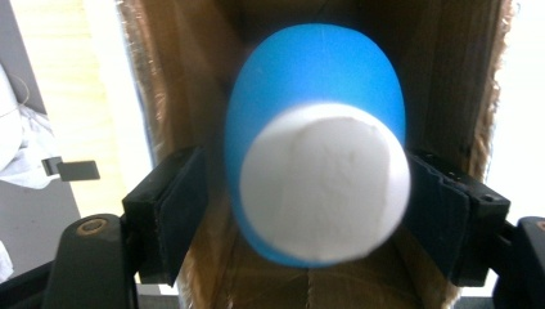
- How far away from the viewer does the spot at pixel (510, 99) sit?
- 0.223 m
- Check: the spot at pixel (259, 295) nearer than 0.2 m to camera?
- Yes
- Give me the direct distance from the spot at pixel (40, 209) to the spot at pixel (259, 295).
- 1.364 m
